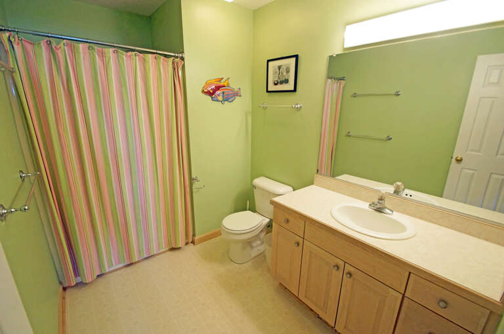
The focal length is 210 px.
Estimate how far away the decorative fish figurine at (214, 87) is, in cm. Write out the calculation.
Edge pixels: (203, 94), (228, 78)
Actual span ≈ 29.3 cm
Apparent span = √((228 - 203)² + (94 - 78)²) = 30 px
Distance from the camera = focal length · actual span / apparent span = 210 · 29.3 / 30 = 205.1 cm
